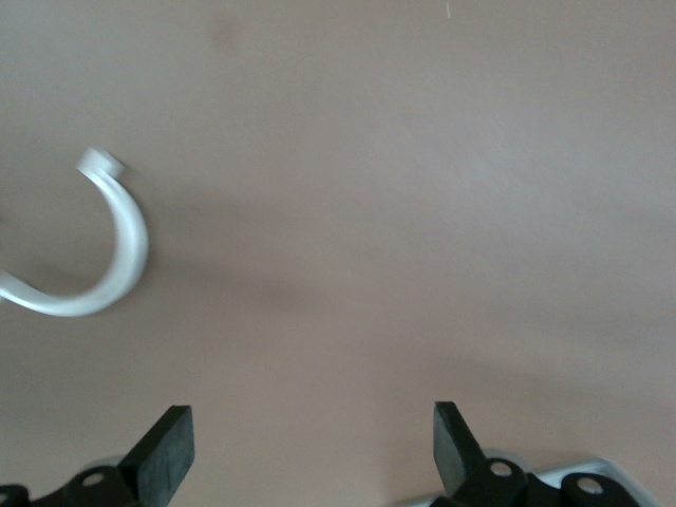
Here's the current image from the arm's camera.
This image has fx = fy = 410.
(1) Please give distance of the curved white hook at [129, 258] from the surface at [219, 405]. Measure in cm. Leave out the unit.
Solution: 19.2
(2) How far are the surface at [284, 230] and the surface at [549, 301] from each other (cm)? Leave out the unit.
Solution: 30.6
(3) 100 cm — is the surface at [219, 405] closer than that to the camera? (yes/no)
Solution: Yes.
(4) From the surface at [225, 128], how far is the surface at [133, 60] (cm)? Leave out the unit.
Solution: 10.4
(5) Estimate how far the surface at [7, 246] lies from the surface at [600, 210] in the physical scene. Measure in cm. Leave out the unit.
Solution: 62.6
(6) What distance separates the curved white hook at [129, 258] from the camera (cm)? Leave out the unit.
Solution: 42.0
(7) distance camera the surface at [133, 60]
Measure in cm. Leave out the unit.
Solution: 38.7
